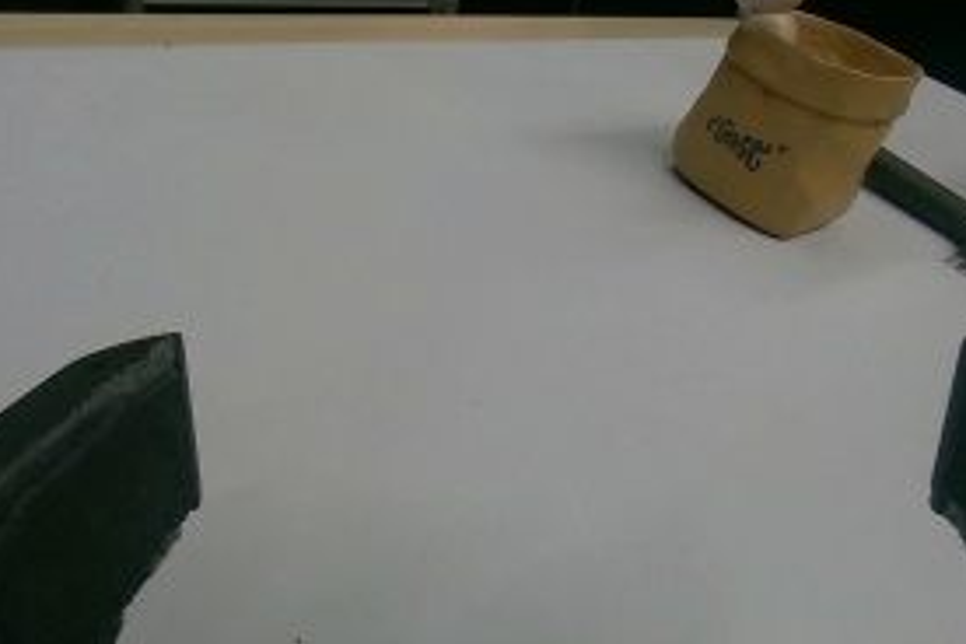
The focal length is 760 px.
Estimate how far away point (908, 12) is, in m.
1.397
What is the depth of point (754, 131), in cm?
31.8
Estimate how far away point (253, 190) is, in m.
0.274
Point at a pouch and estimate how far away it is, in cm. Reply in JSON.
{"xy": [792, 145], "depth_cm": 31.0}
